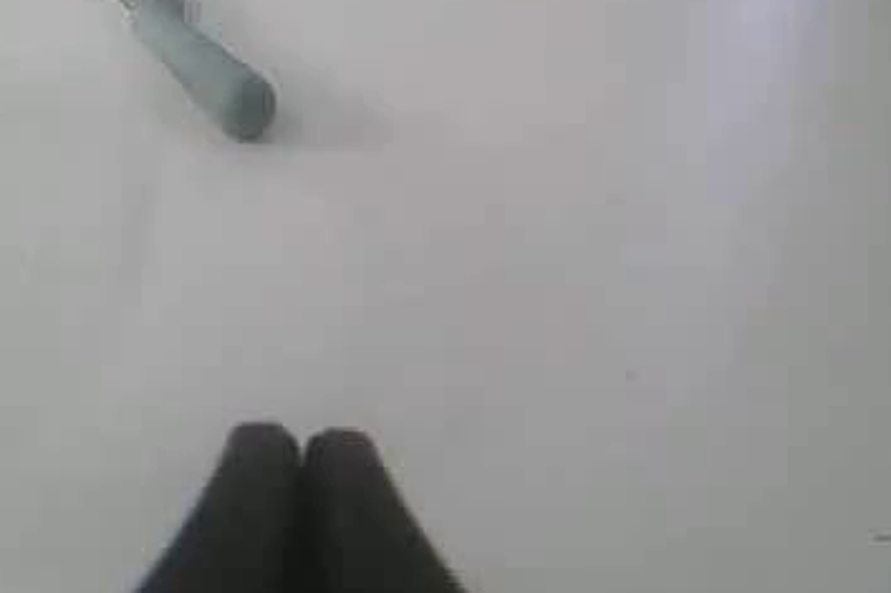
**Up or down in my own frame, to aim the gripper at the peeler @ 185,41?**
down

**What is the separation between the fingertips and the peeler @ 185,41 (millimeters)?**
380 mm

